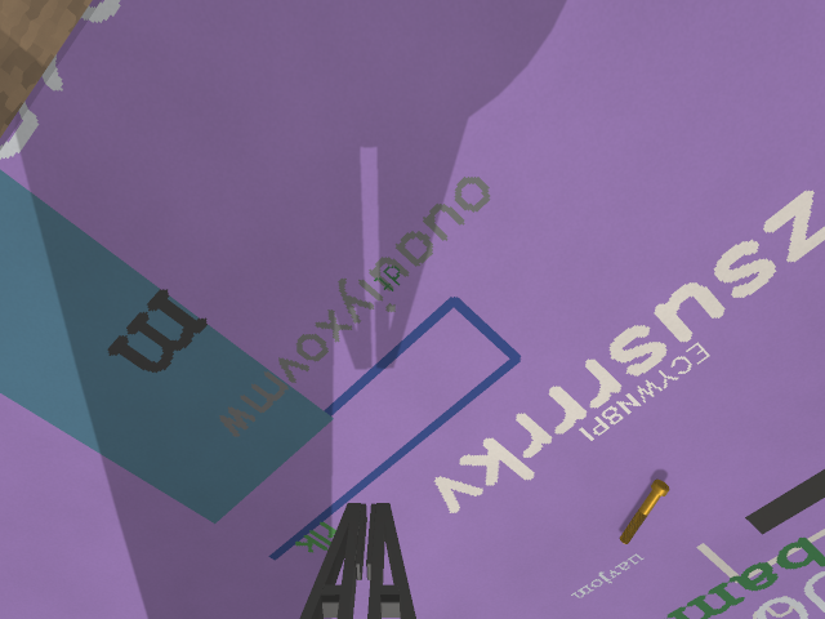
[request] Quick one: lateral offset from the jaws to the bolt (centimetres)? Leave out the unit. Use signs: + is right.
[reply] 8
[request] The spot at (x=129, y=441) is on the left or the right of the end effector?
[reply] left
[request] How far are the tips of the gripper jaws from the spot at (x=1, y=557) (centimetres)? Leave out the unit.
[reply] 13
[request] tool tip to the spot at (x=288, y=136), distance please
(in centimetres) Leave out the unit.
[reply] 9
